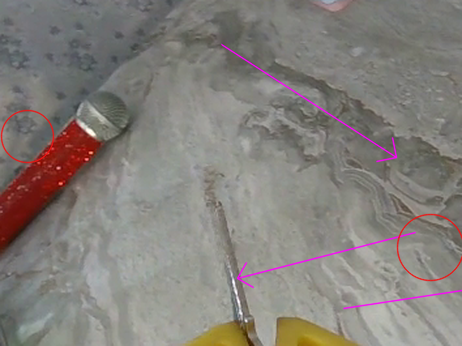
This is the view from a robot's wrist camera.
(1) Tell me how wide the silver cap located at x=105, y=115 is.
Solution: The estimated width of the silver cap located at x=105, y=115 is 47 mm.
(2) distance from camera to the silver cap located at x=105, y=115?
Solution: Judging by eye, the silver cap located at x=105, y=115 is 516 mm from the camera.
